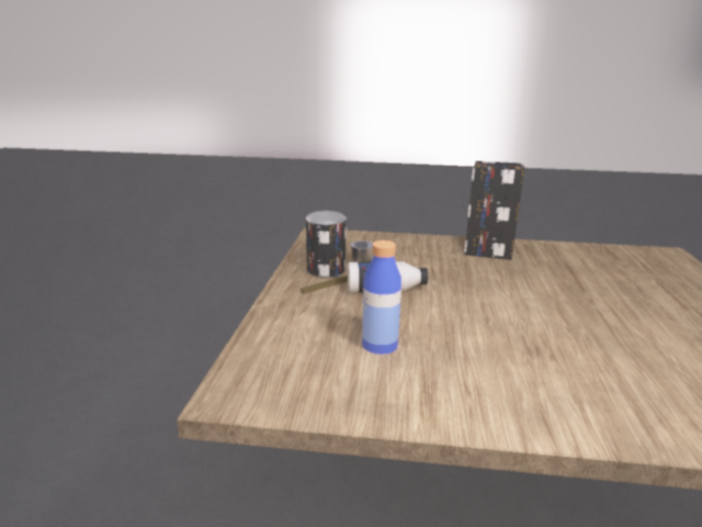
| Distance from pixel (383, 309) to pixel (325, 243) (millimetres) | 271 |
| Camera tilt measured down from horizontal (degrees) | 22 |
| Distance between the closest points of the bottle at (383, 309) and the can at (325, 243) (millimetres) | 219 |
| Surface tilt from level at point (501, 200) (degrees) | 90 |
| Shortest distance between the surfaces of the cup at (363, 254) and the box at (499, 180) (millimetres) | 201 |
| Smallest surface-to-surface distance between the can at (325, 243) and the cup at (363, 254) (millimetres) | 16 |
